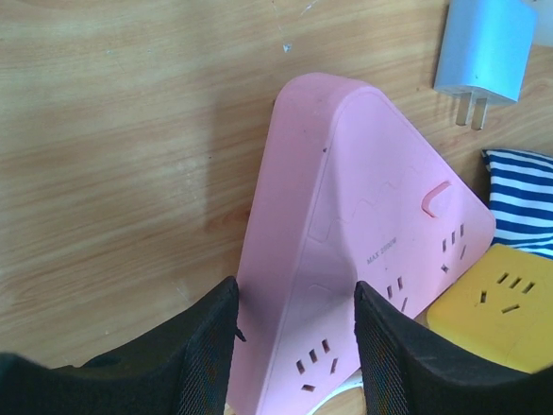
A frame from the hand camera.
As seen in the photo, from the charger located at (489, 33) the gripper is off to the left.
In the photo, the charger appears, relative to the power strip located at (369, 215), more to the right.
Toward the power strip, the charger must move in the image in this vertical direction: down.
